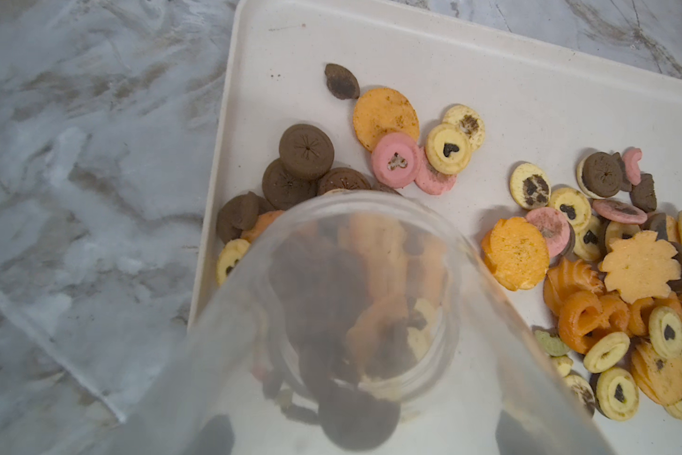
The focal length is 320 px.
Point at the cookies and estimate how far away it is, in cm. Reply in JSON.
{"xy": [627, 278], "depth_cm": 19.7}
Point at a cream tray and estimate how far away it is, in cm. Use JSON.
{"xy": [456, 58], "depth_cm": 21.5}
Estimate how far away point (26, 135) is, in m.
0.154
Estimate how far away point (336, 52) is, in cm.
19.5
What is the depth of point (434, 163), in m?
0.194
